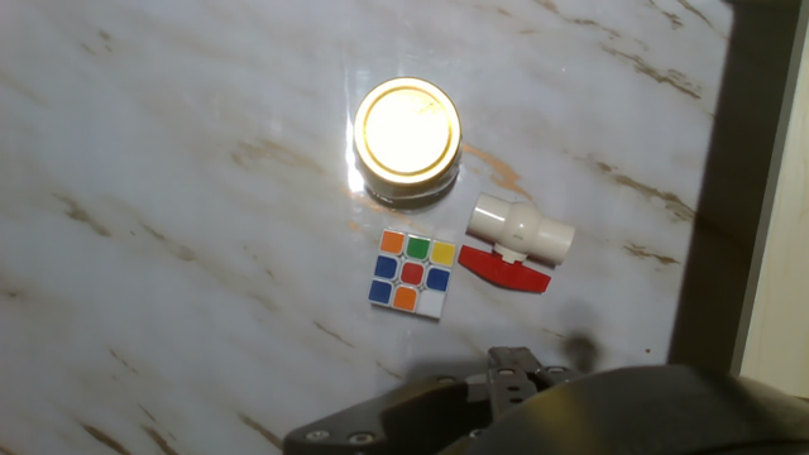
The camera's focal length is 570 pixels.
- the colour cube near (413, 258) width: 0.052 m.
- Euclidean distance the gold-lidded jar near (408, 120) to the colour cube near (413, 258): 0.097 m.
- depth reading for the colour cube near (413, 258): 0.405 m.
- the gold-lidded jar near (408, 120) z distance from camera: 0.374 m.
